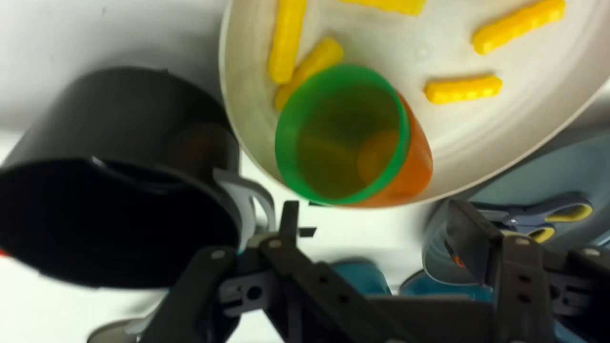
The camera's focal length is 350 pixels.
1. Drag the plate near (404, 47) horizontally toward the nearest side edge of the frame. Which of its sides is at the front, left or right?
Right.
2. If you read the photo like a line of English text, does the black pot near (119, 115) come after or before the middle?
Before.
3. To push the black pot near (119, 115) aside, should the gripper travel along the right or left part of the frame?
Left.
